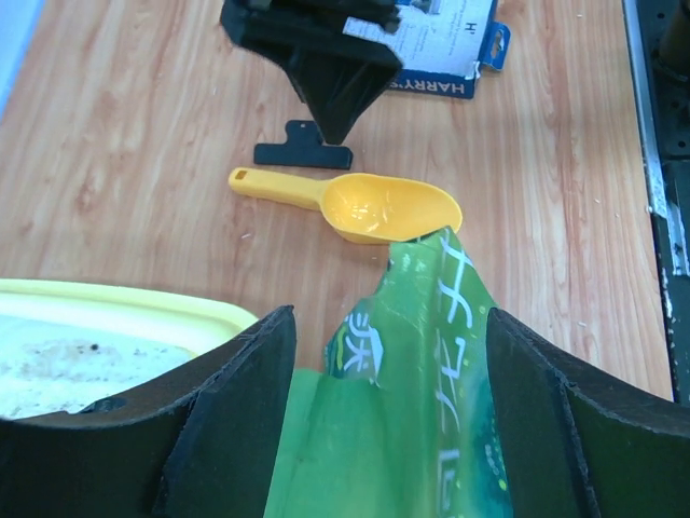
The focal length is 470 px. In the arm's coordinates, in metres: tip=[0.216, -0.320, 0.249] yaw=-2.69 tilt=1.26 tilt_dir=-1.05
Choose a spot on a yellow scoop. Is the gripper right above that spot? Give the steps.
Yellow scoop: at (381, 209)
Where the gripper would land: (411, 340)
Offset right in the picture: about -0.057 m
Offset up in the picture: about 0.149 m
Picture right, in the arm's axes = (cos(yaw), sin(yaw)) = (cos(-2.69), sin(-2.69)) = (-0.900, -0.436)
Picture up, in the arm's axes = (-sin(yaw), cos(yaw)) = (0.436, -0.900)
Move = offset right * picture right + offset up * picture up = -0.057 * (-0.900, -0.436) + 0.149 * (0.436, -0.900) = (0.116, -0.109) m
Target = tip + move = (0.216, -0.320) + (0.116, -0.109) = (0.332, -0.429) m
Distance to move = sqrt(0.116^2 + (-0.109)^2) = 0.159 m
Lined up (within 0.02 m)? 0.159 >= 0.02, so no
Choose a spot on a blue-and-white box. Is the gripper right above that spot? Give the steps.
Blue-and-white box: at (451, 40)
Where the gripper would land: (411, 340)
Offset right in the picture: about 0.012 m
Offset up in the picture: about 0.315 m
Picture right, in the arm's axes = (cos(yaw), sin(yaw)) = (cos(-2.69), sin(-2.69)) = (-0.900, -0.436)
Picture up, in the arm's axes = (-sin(yaw), cos(yaw)) = (0.436, -0.900)
Move = offset right * picture right + offset up * picture up = 0.012 * (-0.900, -0.436) + 0.315 * (0.436, -0.900) = (0.127, -0.289) m
Target = tip + move = (0.216, -0.320) + (0.127, -0.289) = (0.343, -0.609) m
Distance to move = sqrt(0.127^2 + (-0.289)^2) = 0.316 m
Lined up (within 0.02 m)? 0.316 >= 0.02, so no
